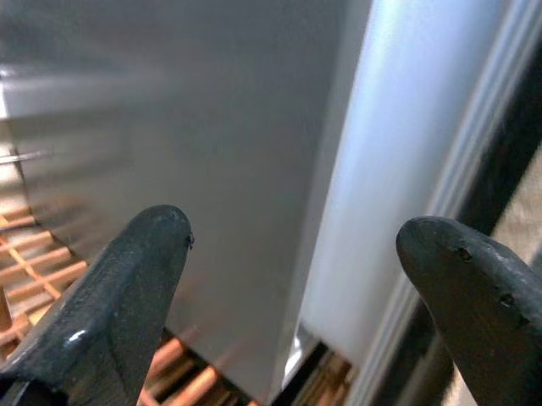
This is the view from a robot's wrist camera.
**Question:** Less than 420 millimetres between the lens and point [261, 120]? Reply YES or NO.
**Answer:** YES.

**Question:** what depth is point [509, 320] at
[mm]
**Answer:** Point [509, 320] sits about 62 millimetres away.

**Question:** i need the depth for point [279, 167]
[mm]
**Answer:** Around 193 millimetres.

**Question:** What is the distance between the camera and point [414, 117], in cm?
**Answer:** Its depth is about 15.2 centimetres.

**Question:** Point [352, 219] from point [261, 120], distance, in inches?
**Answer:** Best guess: 3.0 inches.

